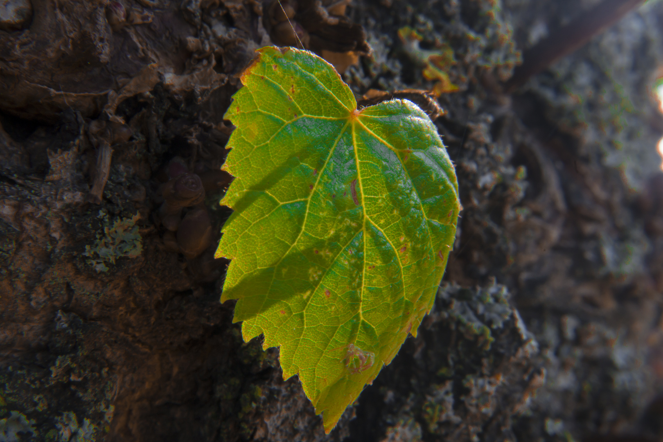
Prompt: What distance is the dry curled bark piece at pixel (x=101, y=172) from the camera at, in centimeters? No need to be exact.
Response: 7cm

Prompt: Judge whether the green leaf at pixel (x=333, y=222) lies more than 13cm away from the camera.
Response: no

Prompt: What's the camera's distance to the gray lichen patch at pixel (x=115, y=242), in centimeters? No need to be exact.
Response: 7cm

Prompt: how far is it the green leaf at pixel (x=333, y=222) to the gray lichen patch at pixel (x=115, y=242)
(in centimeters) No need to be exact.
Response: 4cm

